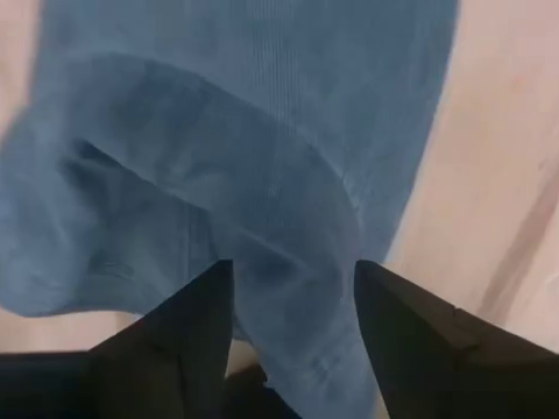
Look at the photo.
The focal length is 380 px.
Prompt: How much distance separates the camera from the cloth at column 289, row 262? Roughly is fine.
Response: 6 inches.

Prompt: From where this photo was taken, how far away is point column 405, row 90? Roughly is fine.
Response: 5 inches.

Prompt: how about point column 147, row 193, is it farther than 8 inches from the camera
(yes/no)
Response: No.

